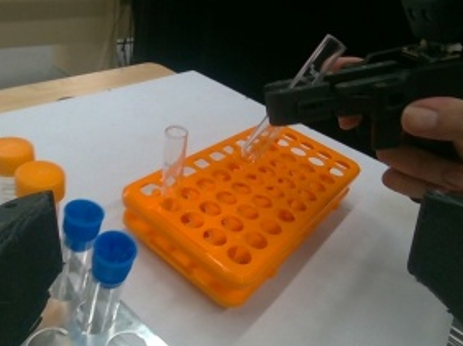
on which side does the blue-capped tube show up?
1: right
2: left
2

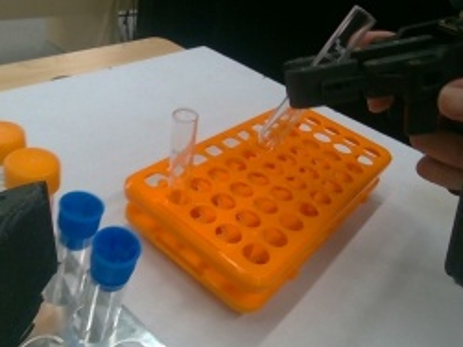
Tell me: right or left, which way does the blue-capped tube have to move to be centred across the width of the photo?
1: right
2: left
1

